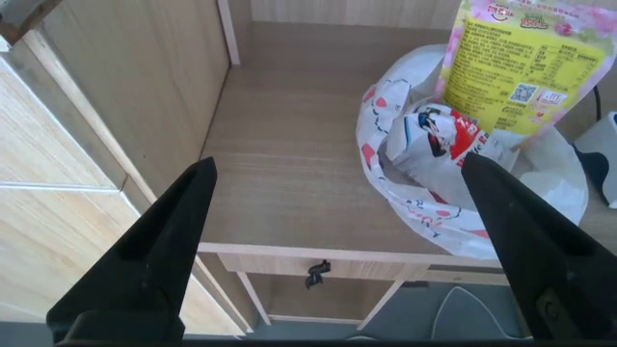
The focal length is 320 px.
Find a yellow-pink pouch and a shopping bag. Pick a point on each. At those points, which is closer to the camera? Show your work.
Yellow-pink pouch: at (506, 58), depth ≈ 35.8 cm
Shopping bag: at (371, 145), depth ≈ 32.1 cm
Compare the depths: 32.1 < 35.8
Closer: shopping bag
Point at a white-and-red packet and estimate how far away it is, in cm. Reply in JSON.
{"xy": [435, 135], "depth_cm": 39.5}
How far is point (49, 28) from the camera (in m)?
0.19
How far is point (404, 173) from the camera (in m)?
0.42
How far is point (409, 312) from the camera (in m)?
1.04
